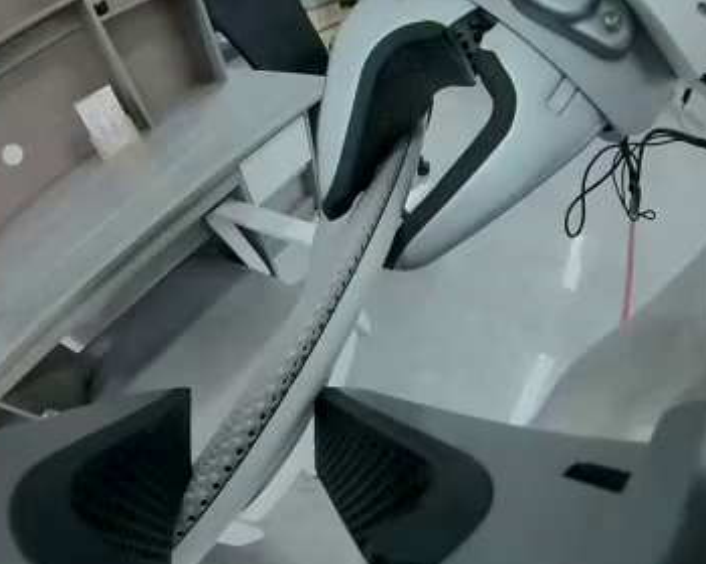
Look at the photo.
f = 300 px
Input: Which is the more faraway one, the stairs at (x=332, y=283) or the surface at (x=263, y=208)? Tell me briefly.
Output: No stairs in view, so I can't say.
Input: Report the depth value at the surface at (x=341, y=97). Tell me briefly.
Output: 10.6 cm or so.
